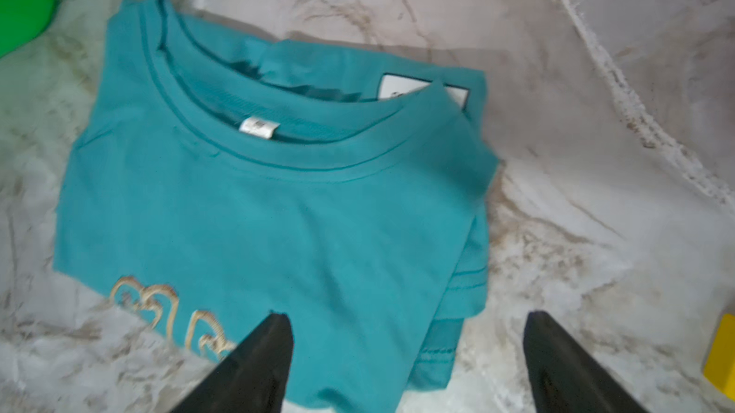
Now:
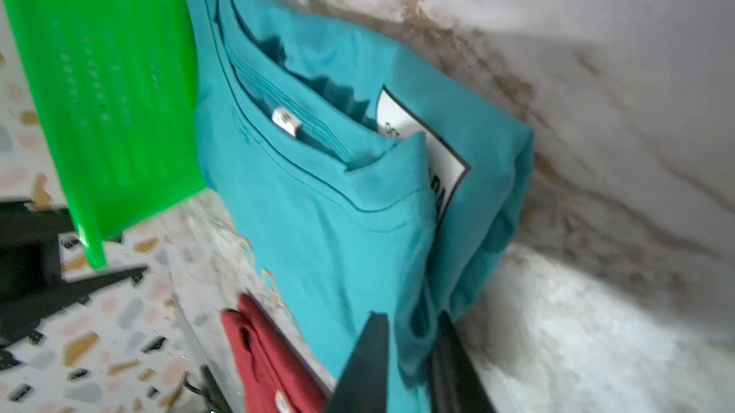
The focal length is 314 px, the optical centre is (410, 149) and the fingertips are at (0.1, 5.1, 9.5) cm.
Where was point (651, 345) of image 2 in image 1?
[570, 302]
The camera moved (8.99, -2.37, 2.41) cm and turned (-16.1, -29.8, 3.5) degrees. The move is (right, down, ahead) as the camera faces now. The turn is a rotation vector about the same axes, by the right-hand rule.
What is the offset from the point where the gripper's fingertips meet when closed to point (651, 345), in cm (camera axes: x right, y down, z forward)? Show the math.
Match in image 1: (570, 302)
Lens distortion: small
With the camera's turn undone = (570, 302) rotated by (16.1, 29.8, -3.5) degrees = (854, 236)
Shift in x = 854 − 651 = 203 px
Pixels from centre = 854 − 410 = 444 px
Depth = (focal length × move right − pixels from centre × move ahead) ÷ shift = (314 × 8.99 − 444 × 2.41) ÷ 203 = (2822.86 − 1070.04) ÷ 203 = 1752.82 ÷ 203 = 8.6 cm
Right of the camera ≈ 6.6 cm
Down from the camera ≈ 5.1 cm
Offset = (right, down, depth) − fingertips = (6.6, 5.1, 8.6) − (0.1, 5.1, 9.5) = (6.5, 0.0, -0.9) cm
Is that point where the fingertips would close? no
